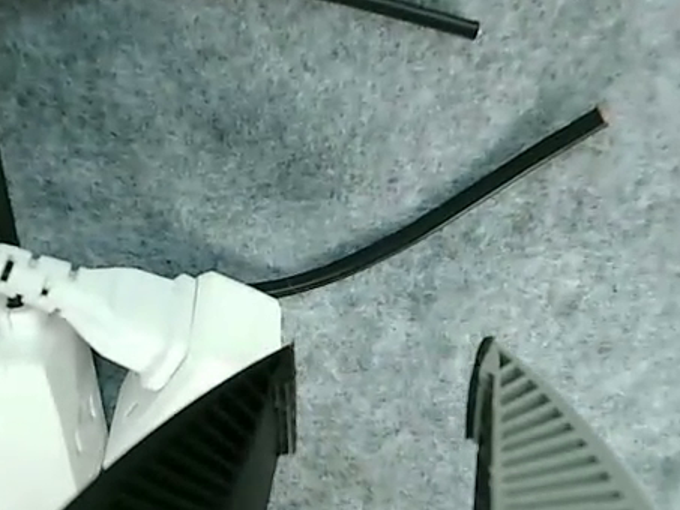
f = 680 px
From this vantage point, how far off is the surface at (41,462), in millimeters? Roughly is fine. Just the number. 140
Am I right that the surface at (21,113) is closer to the camera than the surface at (595,353), or not? (Y/N) Y.
what's the real distance the surface at (586,476) to the surface at (614,443)
Use millimeters. Roughly is fine. Just the number. 93
Give me the direct distance from the surface at (41,462) to the surface at (21,113). Use millimeters. Roughly is fine. Just the number. 73
